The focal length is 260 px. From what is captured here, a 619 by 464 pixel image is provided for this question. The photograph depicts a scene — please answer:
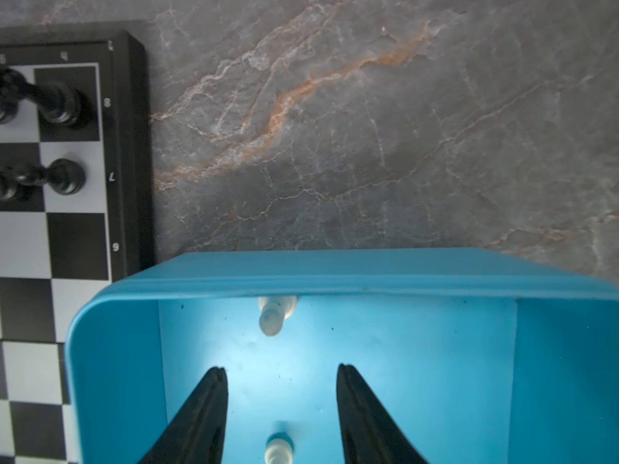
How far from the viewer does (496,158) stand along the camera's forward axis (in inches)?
5.24

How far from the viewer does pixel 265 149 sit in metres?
0.130

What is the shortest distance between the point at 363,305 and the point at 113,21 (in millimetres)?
186

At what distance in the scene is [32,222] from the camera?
0.375 feet

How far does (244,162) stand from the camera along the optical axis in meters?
0.130

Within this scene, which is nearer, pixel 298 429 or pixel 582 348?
pixel 582 348

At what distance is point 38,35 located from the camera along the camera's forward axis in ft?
0.390

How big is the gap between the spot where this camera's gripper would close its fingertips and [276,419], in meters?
0.068

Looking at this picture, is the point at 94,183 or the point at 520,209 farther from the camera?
the point at 520,209

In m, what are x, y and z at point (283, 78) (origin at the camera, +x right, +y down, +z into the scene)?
(-0.013, -0.071, 0.127)

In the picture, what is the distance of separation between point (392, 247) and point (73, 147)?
0.162 meters

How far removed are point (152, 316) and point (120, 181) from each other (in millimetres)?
66

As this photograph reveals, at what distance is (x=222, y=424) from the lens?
0.278 ft

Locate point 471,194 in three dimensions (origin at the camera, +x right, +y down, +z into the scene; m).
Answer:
(0.076, -0.017, 0.135)

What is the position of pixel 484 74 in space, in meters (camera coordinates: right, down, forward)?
(0.079, -0.068, 0.129)

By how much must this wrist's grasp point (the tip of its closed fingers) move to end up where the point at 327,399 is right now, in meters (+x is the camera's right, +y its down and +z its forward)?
(0.021, 0.034, 0.049)

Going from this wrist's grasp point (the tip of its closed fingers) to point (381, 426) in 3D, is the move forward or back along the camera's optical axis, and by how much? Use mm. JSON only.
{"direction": "back", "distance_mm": 28}

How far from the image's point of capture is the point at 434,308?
0.138 metres

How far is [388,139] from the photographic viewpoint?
13.1 cm

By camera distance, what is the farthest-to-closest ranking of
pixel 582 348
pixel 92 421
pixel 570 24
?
pixel 570 24, pixel 582 348, pixel 92 421

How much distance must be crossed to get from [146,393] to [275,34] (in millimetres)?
177

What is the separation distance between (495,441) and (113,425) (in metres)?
0.183

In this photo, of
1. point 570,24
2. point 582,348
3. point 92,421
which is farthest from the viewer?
point 570,24

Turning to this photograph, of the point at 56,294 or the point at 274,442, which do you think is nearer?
the point at 56,294

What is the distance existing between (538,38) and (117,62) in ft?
0.620

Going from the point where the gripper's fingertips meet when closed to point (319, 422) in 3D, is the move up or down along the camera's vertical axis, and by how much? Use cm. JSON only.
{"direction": "down", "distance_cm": 4.7}

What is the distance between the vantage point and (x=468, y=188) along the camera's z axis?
0.134m
